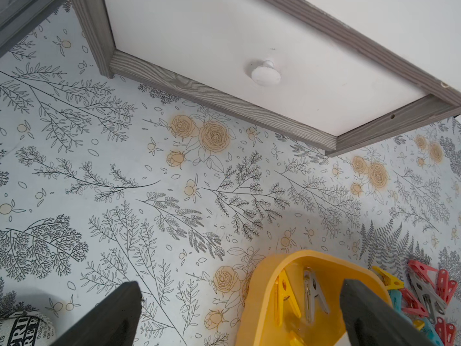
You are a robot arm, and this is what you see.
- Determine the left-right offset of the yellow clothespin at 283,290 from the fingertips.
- 0.054 metres right
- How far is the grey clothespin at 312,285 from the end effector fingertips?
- 0.220 metres
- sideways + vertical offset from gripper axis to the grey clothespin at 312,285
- 0.093 metres right / 0.160 metres down
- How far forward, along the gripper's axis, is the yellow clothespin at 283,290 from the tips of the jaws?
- 0.105 metres
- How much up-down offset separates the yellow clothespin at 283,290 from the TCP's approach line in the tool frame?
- 0.150 metres down
